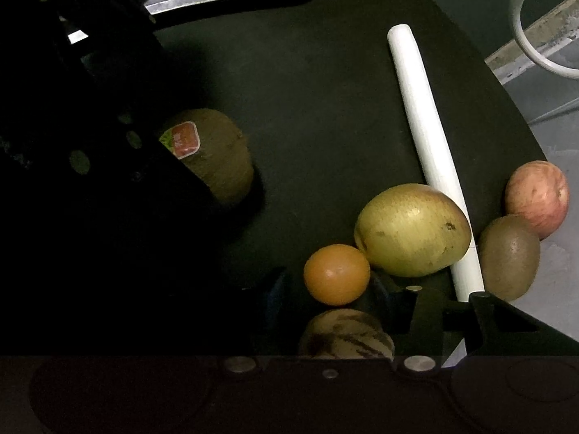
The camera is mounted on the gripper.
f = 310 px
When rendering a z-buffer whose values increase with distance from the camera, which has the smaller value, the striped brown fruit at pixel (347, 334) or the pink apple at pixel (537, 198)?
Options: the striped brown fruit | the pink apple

the striped brown fruit

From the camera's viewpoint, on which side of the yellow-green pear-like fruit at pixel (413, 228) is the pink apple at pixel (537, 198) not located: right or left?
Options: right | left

left

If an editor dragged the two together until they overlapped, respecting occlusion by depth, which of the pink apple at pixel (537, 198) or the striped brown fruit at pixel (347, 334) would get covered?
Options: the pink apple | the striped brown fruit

the pink apple

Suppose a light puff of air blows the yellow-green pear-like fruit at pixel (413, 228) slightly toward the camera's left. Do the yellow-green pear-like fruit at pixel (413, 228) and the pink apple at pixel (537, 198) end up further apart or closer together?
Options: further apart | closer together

further apart

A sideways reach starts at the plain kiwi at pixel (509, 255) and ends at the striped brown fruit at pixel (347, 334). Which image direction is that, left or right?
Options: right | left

left

